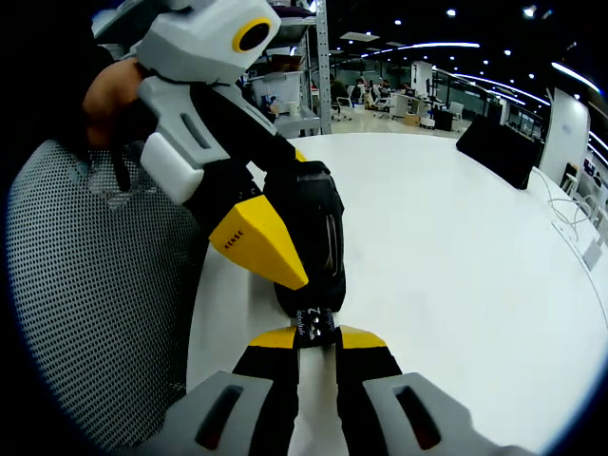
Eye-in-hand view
Operator: How far do you reckon the black tape measure @ column 315, row 325 is from the spot at column 425, row 335?
Robot: Approx. 0.077 m.
Operator: How far is the black tape measure @ column 315, row 325 from me, looking through this camera?
Robot: Approx. 0.114 m.
Operator: What distance is the spot at column 385, row 331 from the camera at?
Robot: Approx. 0.119 m.
Operator: Let me know the depth of the spot at column 144, row 178.
Robot: Approx. 0.146 m.
Operator: Out of the spot at column 197, row 163 and the spot at column 425, row 335, which is closer in?
Robot: The spot at column 197, row 163.
Operator: distance from camera to the spot at column 302, row 138?
Robot: Approx. 0.454 m.
Operator: Guess how far the spot at column 230, row 314 is from the lens.
Robot: Approx. 0.135 m.
Operator: Depth reading at the spot at column 370, row 152?
Robot: Approx. 0.358 m.
